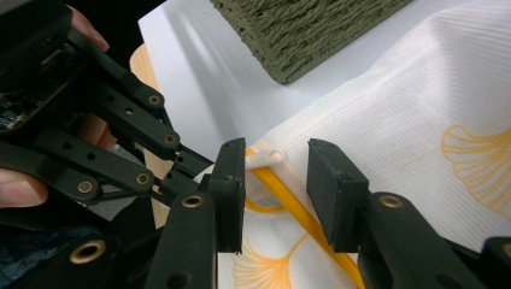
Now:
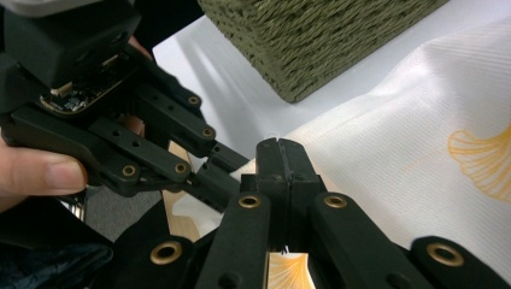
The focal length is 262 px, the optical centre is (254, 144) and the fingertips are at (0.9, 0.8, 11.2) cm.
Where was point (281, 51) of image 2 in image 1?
[269, 25]
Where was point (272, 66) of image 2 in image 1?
[260, 43]
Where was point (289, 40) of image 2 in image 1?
[278, 12]
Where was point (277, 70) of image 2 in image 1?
[265, 47]
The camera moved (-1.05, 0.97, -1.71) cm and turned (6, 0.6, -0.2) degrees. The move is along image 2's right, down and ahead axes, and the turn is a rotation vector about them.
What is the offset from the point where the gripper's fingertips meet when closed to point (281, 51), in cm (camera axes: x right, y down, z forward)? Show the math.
In image 1: (269, 25)
Lens distortion: small
With the camera's turn undone = (269, 25) rotated by (-6, -0.6, 0.2) degrees = (266, 57)
Disparity in x = 266 - 281 = -15 px
Pixels from centre = 266 - 254 = 12 px
Depth = (focal length * move right - pixels from centre * move ahead) / disparity = (262 * (-1.05) - 12 * (-1.71)) / (-15) = (-275.1 - (-20.52)) / (-15) = -254.58 / (-15) = 17.0 cm
Right of the camera = (x - centre x) * depth / focal length = (281 - 254) * 17.0 / 262 = 1.8 cm
Down from the camera = (y - centre y) * depth / focal length = (51 - 144) * 17.0 / 262 = -6.0 cm
From the fingertips = (right, down, depth) - fingertips = (1.8, -6.0, 17.0) - (0.9, 0.8, 11.2) = (0.9, -6.8, 5.8) cm
Between the fingers? no
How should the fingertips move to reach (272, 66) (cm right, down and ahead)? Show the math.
In image 1: (260, 43)
Lens distortion: small
With the camera's turn undone = (260, 43) rotated by (-6, -0.6, 0.2) degrees = (257, 73)
Disparity in x = 257 - 272 = -15 px
Pixels from centre = 257 - 254 = 3 px
Depth = (focal length * move right - pixels from centre * move ahead) / disparity = (262 * (-1.05) - 3 * (-1.71)) / (-15) = (-275.1 - (-5.13)) / (-15) = -269.97 / (-15) = 18.0 cm
Right of the camera = (x - centre x) * depth / focal length = (272 - 254) * 18.0 / 262 = 1.2 cm
Down from the camera = (y - centre y) * depth / focal length = (66 - 144) * 18.0 / 262 = -5.4 cm
From the fingertips = (right, down, depth) - fingertips = (1.2, -5.4, 18.0) - (0.9, 0.8, 11.2) = (0.3, -6.2, 6.8) cm
Between the fingers? no
